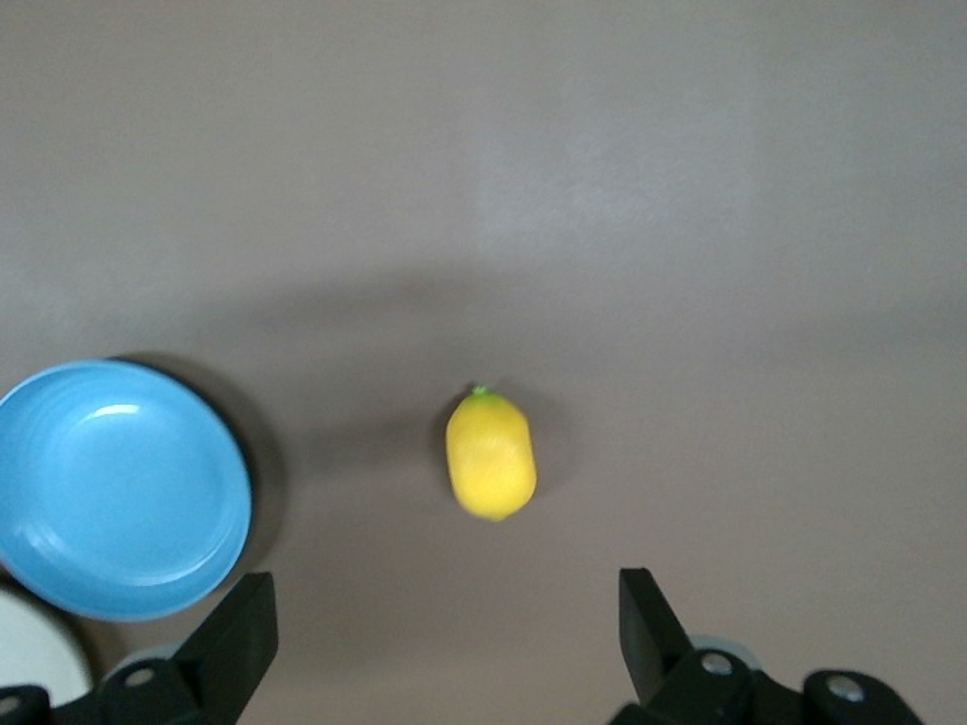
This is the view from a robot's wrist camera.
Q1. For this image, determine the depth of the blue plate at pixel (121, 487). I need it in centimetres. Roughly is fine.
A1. Roughly 44 centimetres from the viewpoint.

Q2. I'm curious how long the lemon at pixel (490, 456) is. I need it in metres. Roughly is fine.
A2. 0.09 metres or so.

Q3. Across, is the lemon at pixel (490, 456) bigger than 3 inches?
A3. No

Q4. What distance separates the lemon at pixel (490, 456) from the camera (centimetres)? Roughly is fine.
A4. I'd say 38 centimetres.

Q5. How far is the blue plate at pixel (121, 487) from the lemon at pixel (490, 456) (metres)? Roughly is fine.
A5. The distance is about 0.28 metres.

